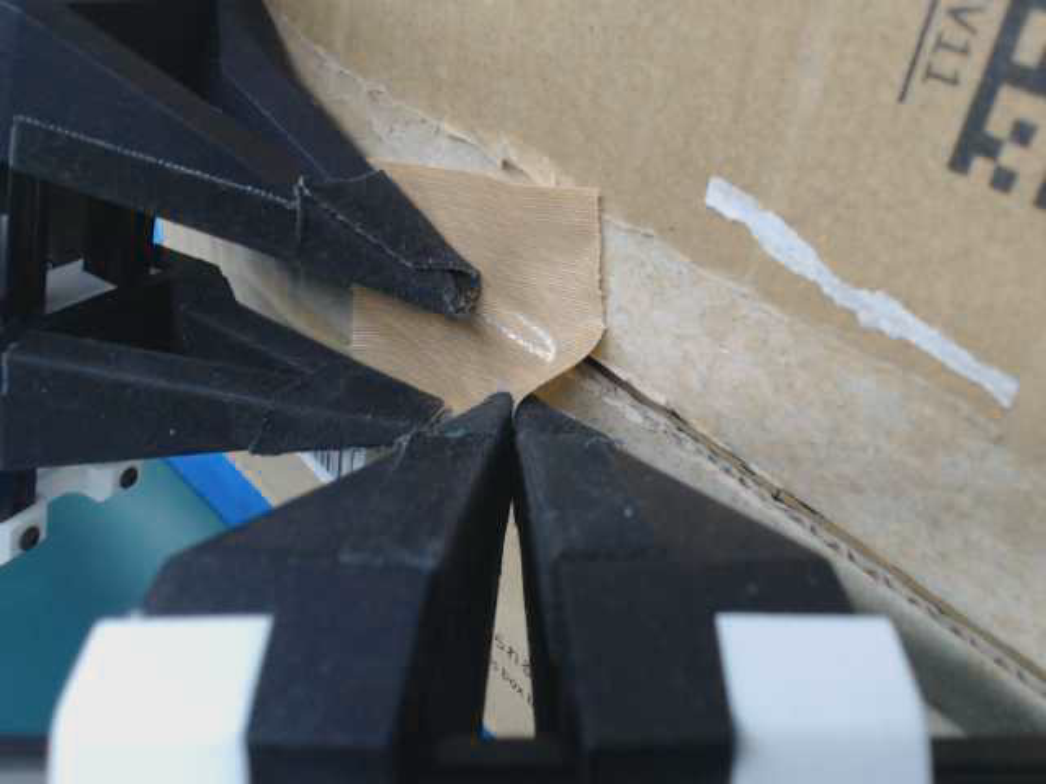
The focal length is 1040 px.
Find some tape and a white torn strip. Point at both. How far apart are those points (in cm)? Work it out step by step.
Tape: pixel (505, 280), depth ≈ 15.7 cm
White torn strip: pixel (850, 296), depth ≈ 11.5 cm
Offset across the image ≈ 3.9 cm
Depth offset = 15.7 − 11.5 = 4.2 cm
Straight-line distance = √(offset across the image² + depth offset²) = √(3.9² + 4.2²) = 5.7 cm
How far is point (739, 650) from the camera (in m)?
0.066
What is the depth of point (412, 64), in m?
0.163
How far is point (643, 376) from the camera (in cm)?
14.3
